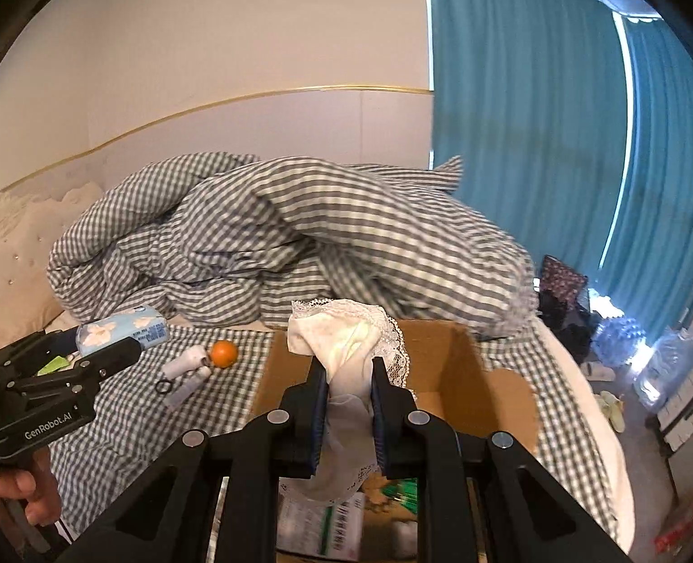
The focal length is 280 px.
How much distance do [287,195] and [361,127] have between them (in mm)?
946

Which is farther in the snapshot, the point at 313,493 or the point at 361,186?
the point at 361,186

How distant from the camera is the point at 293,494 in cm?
11.0

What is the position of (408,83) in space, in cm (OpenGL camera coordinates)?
(28.3, 91.8, -102.7)

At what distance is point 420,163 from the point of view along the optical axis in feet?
4.030

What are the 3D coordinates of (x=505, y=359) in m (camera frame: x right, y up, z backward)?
(0.297, -0.143, -0.443)

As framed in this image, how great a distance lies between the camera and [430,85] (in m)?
1.025

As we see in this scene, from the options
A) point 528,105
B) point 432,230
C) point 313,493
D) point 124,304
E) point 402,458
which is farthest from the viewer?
point 528,105

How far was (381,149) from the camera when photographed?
1200 mm

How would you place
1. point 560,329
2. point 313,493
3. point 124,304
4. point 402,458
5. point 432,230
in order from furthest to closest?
point 560,329
point 124,304
point 432,230
point 313,493
point 402,458

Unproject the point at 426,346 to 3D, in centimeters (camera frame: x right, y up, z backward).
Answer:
(10.9, -8.9, -36.4)

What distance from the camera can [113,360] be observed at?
0.124 m

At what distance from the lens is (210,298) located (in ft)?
1.871

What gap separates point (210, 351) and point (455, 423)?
443 millimetres

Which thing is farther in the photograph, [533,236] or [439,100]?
[533,236]

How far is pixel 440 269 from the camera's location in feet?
1.123

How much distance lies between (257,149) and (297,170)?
0.996 meters

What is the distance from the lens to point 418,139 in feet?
3.828

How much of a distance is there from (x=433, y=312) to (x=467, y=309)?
4.7 centimetres

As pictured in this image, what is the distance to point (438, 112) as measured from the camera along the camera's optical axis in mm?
1129

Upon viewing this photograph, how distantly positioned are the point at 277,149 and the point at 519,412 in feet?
4.429

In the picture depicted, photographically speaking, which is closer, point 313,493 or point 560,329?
point 313,493

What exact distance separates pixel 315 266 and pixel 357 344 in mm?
417
